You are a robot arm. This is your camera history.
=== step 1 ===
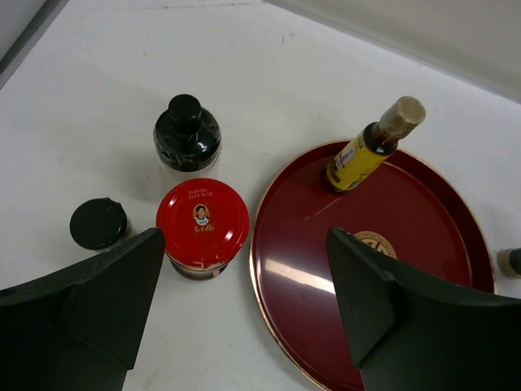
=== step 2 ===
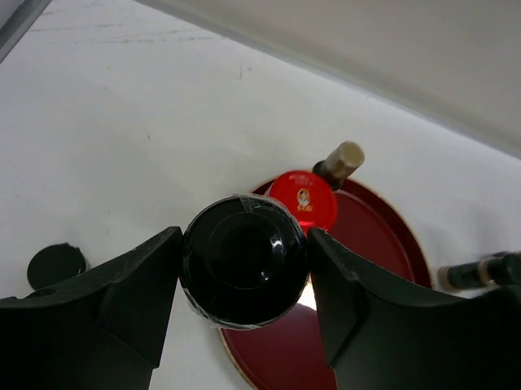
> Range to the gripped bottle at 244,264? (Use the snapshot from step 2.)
12.4 cm.
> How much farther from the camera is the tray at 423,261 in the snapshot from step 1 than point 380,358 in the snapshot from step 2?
32.7 cm.
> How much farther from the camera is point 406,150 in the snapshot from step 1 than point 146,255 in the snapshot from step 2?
34.2 cm.
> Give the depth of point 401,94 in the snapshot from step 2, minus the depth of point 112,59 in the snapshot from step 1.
17.4 cm.
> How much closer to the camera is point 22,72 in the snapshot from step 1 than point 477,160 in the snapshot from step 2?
19.3 cm.
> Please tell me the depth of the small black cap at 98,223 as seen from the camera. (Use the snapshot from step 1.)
24.0 cm.
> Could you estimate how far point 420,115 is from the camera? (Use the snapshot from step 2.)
58.6 cm.
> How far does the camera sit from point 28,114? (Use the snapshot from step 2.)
38.9 cm.
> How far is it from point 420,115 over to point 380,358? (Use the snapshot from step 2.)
62.2 cm.
